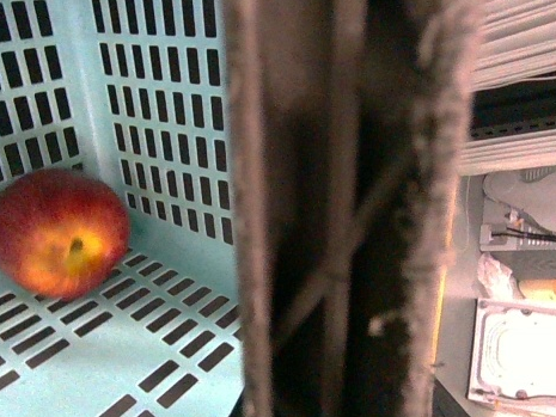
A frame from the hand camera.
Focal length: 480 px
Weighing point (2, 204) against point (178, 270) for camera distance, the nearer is point (2, 204).
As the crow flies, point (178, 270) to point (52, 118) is one hundred twenty-eight millimetres.
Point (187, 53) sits two hundred sixty-seven millimetres from the camera.
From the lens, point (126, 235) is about three hundred six millimetres away.
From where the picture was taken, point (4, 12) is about two hundred sixty-seven millimetres away.
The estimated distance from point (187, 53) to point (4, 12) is one hundred six millimetres.
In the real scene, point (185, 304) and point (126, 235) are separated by fifty-eight millimetres, point to point.
